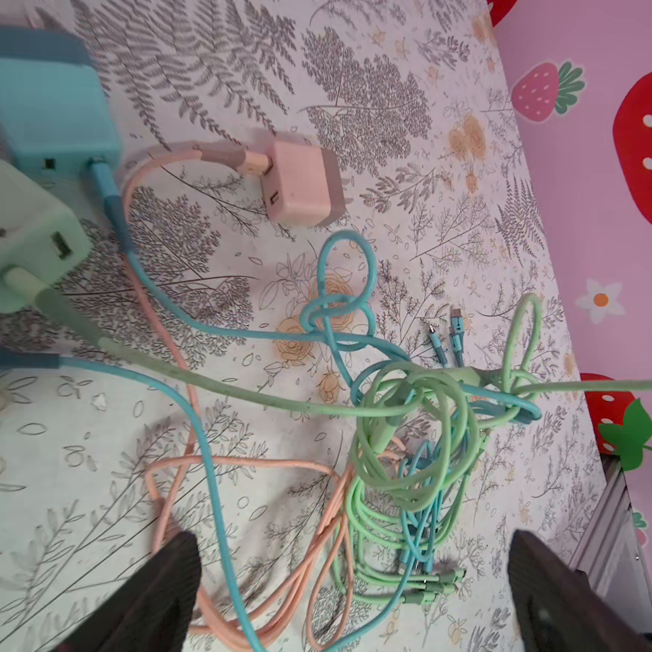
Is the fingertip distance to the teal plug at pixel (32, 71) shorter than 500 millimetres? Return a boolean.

true

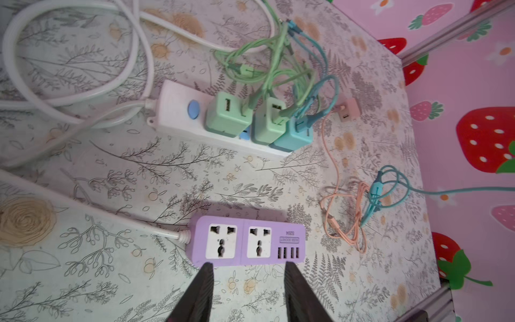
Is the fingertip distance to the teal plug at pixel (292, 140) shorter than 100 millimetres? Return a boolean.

false

